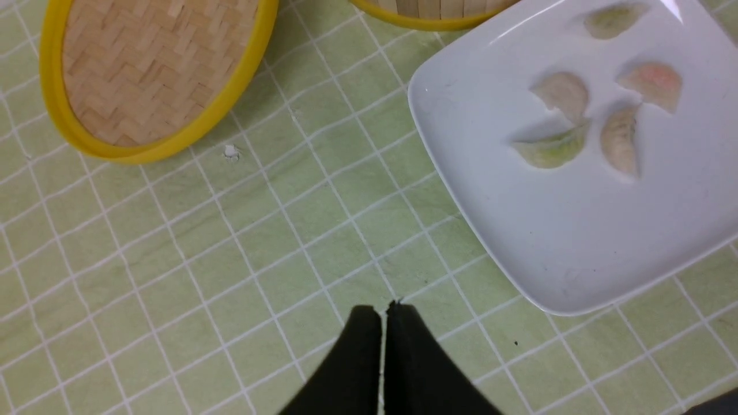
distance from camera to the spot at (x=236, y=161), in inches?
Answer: 17.9in
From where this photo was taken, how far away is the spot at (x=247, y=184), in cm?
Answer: 45.0cm
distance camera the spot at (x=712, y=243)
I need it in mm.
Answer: 380mm
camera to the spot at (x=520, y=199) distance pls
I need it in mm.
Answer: 410mm
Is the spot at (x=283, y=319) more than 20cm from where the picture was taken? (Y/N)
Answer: Y
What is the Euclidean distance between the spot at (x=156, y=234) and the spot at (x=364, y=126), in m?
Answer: 0.203m
